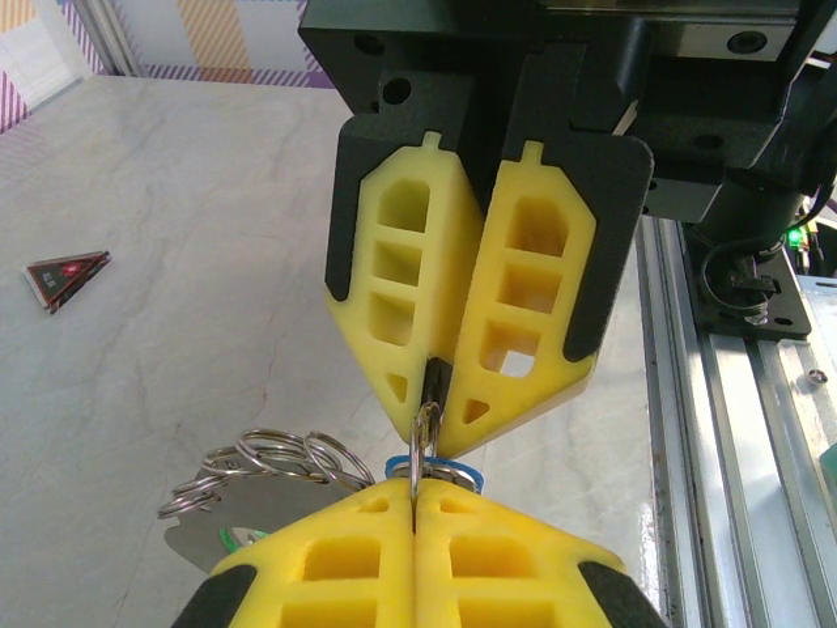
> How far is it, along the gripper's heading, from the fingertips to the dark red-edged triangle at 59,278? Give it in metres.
0.310 metres.
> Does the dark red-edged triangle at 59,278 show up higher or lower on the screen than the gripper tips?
Higher.
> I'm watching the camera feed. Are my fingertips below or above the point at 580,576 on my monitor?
Above.
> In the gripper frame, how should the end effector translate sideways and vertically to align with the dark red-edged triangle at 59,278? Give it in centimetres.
28.0 centimetres left, then 7.8 centimetres down.
